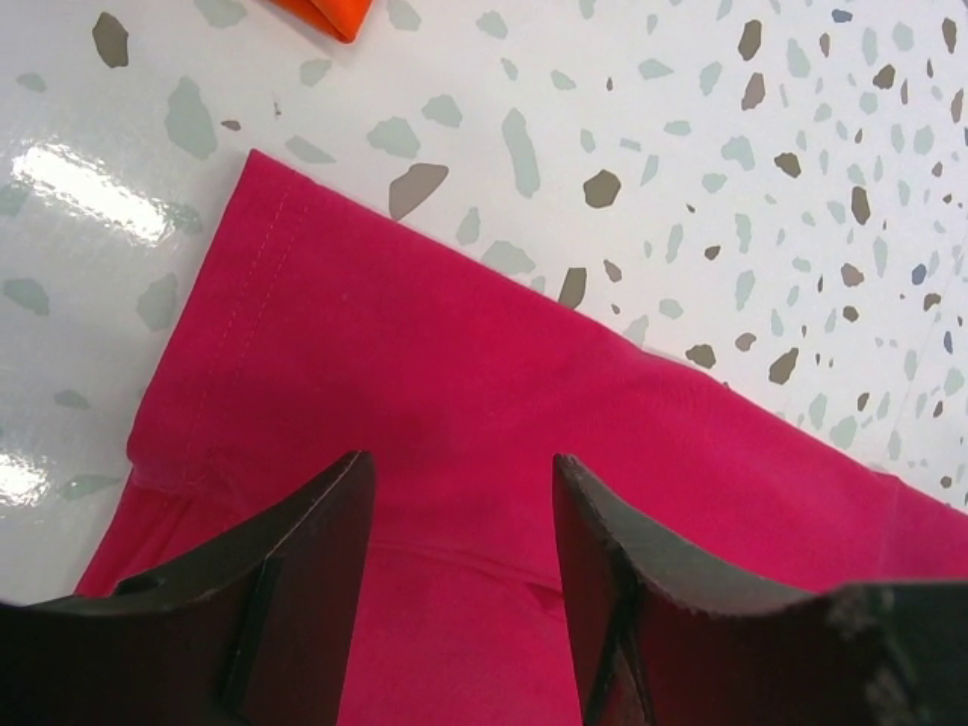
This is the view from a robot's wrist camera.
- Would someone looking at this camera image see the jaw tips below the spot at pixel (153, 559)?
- nope
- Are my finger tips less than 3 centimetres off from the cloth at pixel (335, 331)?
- nope
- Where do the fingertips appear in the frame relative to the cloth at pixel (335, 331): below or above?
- below
